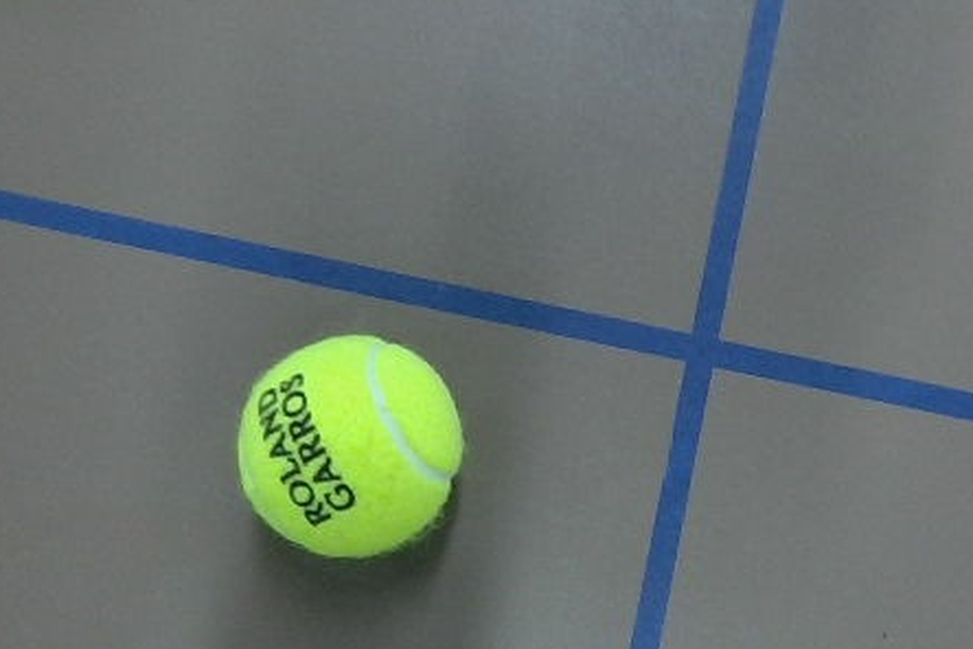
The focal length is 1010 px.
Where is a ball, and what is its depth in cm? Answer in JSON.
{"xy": [351, 424], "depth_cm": 29.6}
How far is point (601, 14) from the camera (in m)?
0.37
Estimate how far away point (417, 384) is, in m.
0.31
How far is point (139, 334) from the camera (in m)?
0.36
